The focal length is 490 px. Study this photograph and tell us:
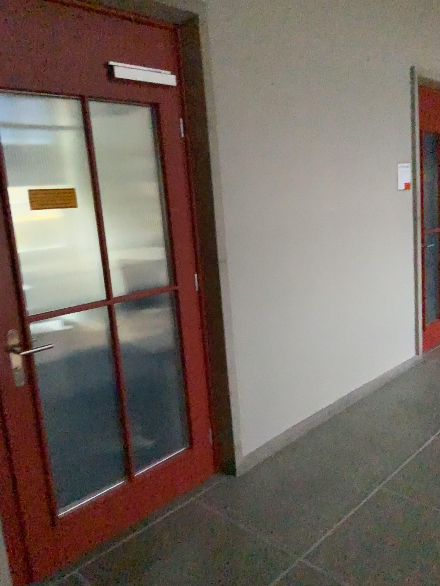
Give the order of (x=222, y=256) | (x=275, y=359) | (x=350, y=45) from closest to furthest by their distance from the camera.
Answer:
(x=222, y=256) < (x=275, y=359) < (x=350, y=45)

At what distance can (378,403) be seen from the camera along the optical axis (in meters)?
3.46

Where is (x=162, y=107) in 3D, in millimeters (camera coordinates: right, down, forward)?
(-273, -868, 2357)

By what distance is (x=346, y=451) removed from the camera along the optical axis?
112 inches

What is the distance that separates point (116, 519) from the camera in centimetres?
228

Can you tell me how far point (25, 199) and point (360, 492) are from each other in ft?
6.84

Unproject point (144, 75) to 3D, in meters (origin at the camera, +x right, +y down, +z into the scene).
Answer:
(-0.35, -0.98, 2.27)

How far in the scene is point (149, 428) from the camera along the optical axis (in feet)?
9.67

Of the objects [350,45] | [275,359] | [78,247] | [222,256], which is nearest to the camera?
[78,247]

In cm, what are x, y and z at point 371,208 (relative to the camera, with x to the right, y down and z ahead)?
(115, -59, 366)

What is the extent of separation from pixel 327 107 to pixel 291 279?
116cm

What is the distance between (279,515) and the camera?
232 cm

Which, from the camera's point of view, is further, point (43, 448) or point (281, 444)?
point (281, 444)

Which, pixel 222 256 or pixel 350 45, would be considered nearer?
pixel 222 256

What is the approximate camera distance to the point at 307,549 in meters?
2.08

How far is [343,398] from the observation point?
11.6 feet

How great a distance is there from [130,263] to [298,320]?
125 cm

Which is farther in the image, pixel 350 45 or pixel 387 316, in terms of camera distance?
pixel 387 316

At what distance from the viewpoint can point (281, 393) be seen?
3.03 meters

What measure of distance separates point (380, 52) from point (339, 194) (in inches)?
47.0

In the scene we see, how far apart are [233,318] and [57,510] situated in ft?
4.11

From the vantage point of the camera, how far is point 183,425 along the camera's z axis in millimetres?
2588

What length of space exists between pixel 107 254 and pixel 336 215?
1.78 m
